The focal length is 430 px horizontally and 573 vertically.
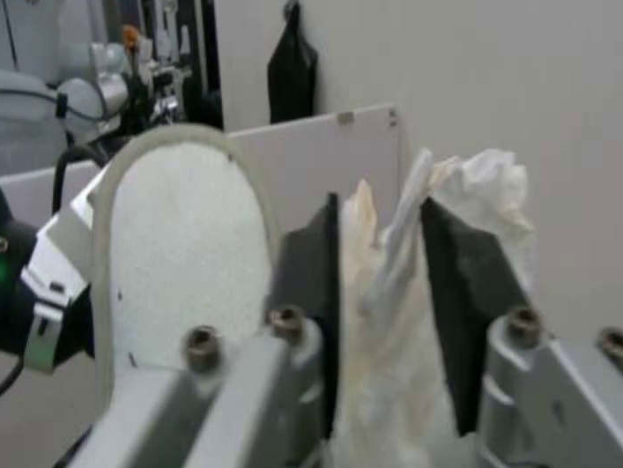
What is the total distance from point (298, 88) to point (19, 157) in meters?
0.766

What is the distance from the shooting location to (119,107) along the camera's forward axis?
1.105 m

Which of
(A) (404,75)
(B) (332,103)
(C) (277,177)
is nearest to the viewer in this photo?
(C) (277,177)

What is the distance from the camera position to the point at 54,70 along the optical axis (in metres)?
1.144

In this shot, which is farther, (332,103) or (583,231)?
(332,103)

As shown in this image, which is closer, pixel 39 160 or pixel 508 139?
pixel 508 139

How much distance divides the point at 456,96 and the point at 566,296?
1.313 feet

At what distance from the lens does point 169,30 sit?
262.8 centimetres

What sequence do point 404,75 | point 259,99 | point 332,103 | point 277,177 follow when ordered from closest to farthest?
point 277,177 → point 404,75 → point 332,103 → point 259,99

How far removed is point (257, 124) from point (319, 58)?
52.5 cm

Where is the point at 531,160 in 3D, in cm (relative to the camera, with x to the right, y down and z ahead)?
(43.3, -10.8, 81.1)

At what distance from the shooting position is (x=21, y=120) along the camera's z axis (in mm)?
1033

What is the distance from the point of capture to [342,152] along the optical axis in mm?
1017

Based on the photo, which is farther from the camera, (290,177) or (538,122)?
(290,177)

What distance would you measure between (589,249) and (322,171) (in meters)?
0.559

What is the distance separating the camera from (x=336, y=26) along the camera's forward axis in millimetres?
1290

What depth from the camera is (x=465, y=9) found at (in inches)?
35.46

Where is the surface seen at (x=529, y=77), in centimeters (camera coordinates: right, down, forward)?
(42.4, -23.0, 80.3)

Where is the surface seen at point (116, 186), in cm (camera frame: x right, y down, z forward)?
(-9.3, -1.7, 21.5)

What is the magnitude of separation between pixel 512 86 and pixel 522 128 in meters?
0.066

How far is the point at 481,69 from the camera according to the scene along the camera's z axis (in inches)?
35.04

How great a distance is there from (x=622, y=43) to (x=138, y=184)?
767mm

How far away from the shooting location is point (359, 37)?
1.210 meters
